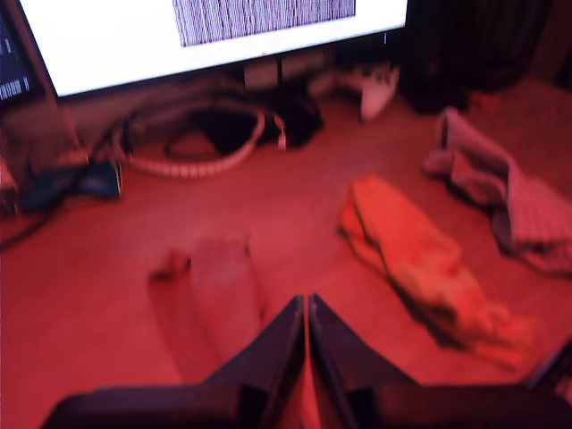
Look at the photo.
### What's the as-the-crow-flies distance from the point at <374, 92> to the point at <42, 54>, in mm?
approx. 449mm

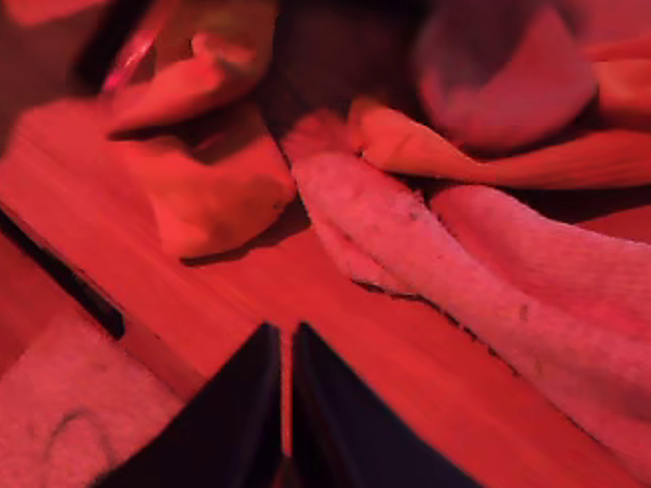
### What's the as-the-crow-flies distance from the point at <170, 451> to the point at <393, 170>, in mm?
approx. 191mm

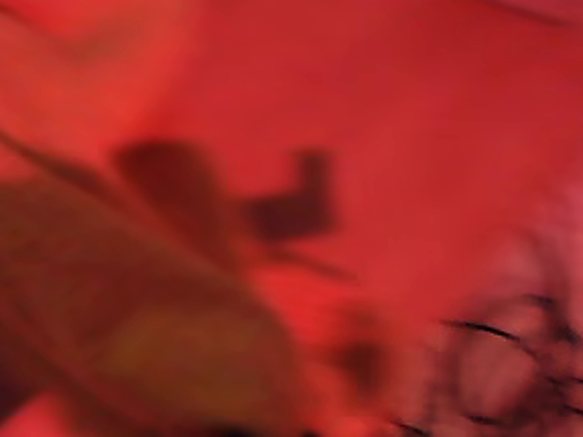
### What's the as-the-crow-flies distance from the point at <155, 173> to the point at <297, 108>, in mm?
approx. 38mm

